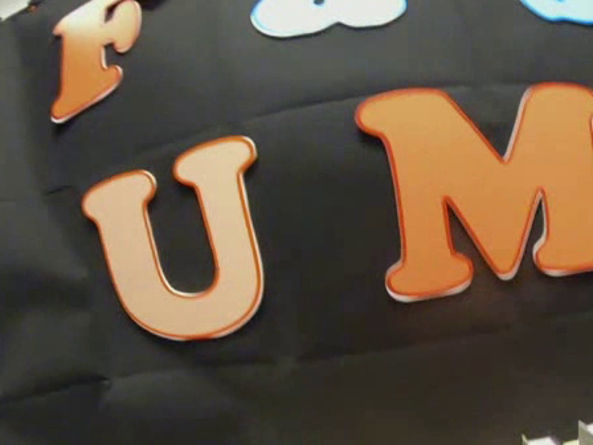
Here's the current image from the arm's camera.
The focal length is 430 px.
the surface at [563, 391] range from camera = 0.554m
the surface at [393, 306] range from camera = 0.610m
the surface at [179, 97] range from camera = 0.687m
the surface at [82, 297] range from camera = 0.706m
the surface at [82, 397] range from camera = 0.662m
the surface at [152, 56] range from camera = 0.707m
